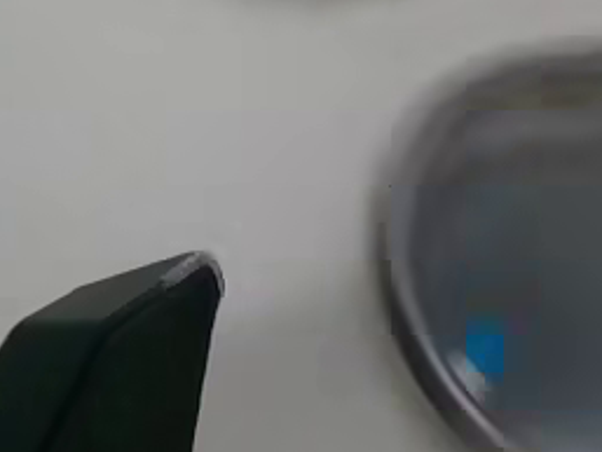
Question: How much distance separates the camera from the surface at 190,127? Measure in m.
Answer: Its depth is about 0.210 metres.

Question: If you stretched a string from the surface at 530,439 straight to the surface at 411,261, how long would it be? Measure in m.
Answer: 0.045 metres or so.

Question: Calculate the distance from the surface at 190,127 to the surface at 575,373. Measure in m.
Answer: Close to 0.100 metres.

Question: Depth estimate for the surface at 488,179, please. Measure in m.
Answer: The surface at 488,179 sits about 0.207 metres away.

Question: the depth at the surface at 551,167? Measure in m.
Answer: It's about 0.210 metres away.

